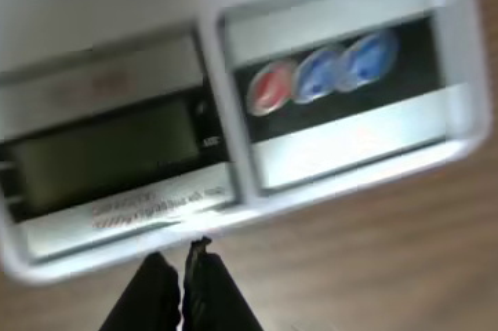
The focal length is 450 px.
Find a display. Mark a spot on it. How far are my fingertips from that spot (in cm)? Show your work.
Where the fingertips would meet: at (180, 281), depth ≈ 9.5 cm
Display: at (95, 157), depth ≈ 12.9 cm
Ahead = object depth − fingertip depth = 12.9 − 9.5 = 3.4 cm
Right of the fingertips ≈ -2.5 cm
Down from the fingertips ≈ -2.4 cm
Straight-line distance = √(ahead² + right² + down²) = √(3.4² + (-2.5)² + (-2.4)²) = 4.9 cm
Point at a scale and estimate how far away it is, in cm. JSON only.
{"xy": [200, 42], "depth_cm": 12.7}
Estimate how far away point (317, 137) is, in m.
0.135
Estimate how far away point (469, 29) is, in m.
0.155
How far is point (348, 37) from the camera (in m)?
0.132
